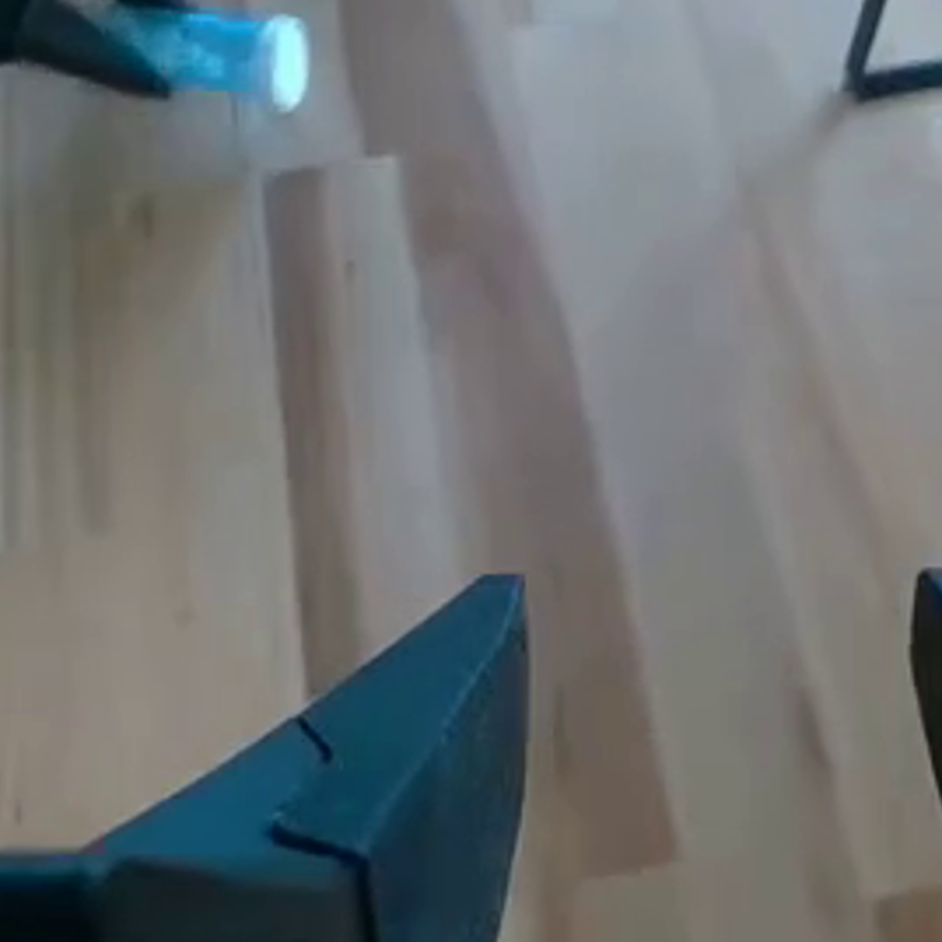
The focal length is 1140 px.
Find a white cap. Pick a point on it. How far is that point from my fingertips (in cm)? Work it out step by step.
Where the fingertips would meet: at (741, 613), depth: about 10.9 cm
White cap: at (278, 57), depth: about 36.6 cm
Forward = object depth - fingertip depth = 36.6 - 10.9 = 25.7 cm
Right of the fingertips: about -12.5 cm
Down from the fingertips: about -13.6 cm
Total distance = sqrt(forward^2 + right^2 + down^2) = sqrt(25.7^2 + (-12.5)^2 + (-13.6)^2) = 31.6 cm
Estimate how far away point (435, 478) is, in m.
0.322
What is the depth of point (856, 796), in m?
0.290
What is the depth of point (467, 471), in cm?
32.4
